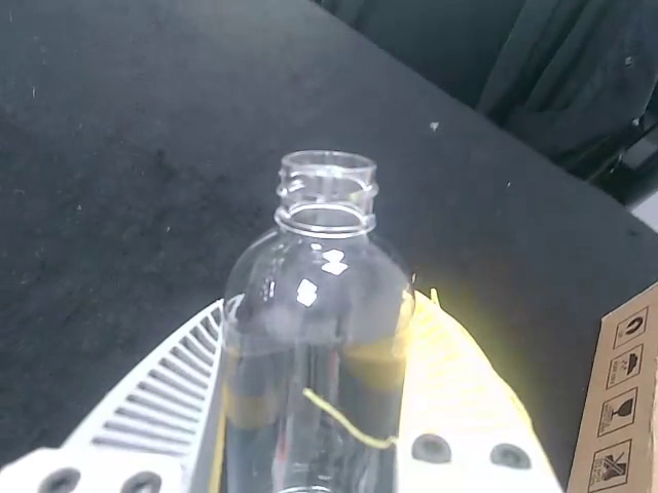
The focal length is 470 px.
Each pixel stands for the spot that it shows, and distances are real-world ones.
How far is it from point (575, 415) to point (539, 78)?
42.5 cm

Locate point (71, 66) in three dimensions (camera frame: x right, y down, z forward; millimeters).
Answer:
(-166, -118, 316)

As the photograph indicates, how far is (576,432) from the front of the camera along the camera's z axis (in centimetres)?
24.6

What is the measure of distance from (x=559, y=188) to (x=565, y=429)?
217 millimetres

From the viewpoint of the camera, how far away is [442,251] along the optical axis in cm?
29.9

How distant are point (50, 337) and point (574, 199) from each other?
383 mm

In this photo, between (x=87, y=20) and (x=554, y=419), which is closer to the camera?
(x=554, y=419)

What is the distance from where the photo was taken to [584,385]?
0.878ft

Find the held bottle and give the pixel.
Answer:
(309,258)

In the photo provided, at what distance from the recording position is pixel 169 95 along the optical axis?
0.326 metres

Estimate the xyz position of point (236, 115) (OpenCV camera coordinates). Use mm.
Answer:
(-57, -88, 331)

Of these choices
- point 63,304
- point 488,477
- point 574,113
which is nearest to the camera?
point 488,477

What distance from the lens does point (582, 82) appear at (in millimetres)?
520

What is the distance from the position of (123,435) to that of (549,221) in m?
0.346

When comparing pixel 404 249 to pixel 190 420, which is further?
pixel 404 249

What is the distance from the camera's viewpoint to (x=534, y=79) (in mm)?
551

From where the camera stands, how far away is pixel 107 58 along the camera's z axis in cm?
33.4

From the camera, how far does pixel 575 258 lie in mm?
336
